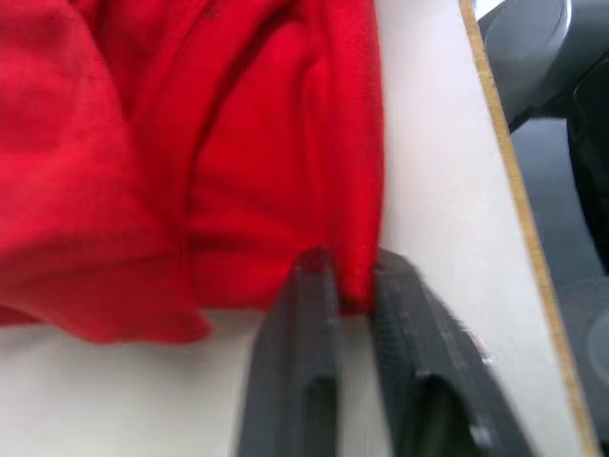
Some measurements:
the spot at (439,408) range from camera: 6.0 centimetres
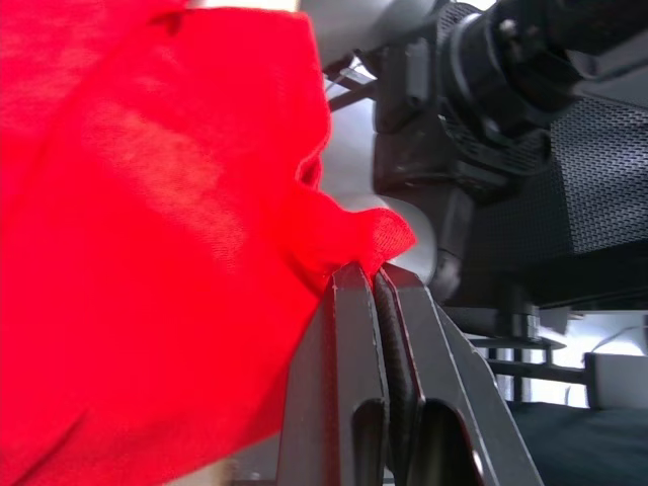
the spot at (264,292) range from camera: 9.9 centimetres
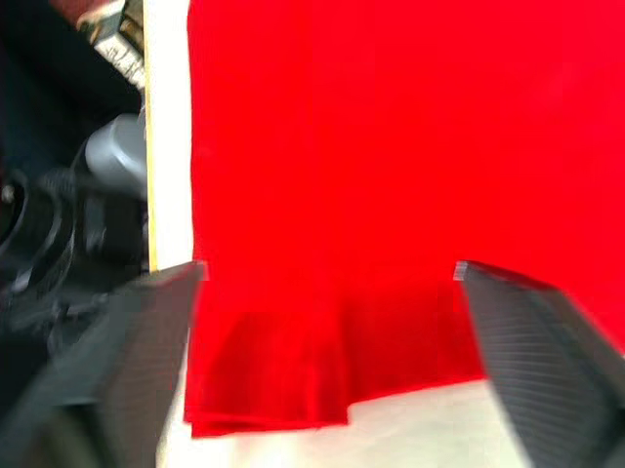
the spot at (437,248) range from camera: 12.3 centimetres
